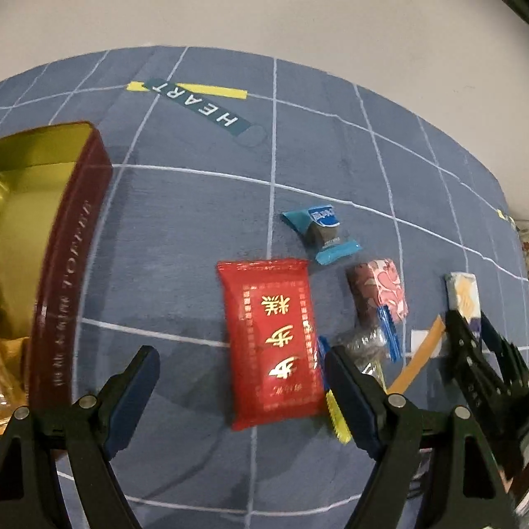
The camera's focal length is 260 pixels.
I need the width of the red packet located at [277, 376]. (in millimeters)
54 mm

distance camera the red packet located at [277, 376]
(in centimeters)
14.6 cm

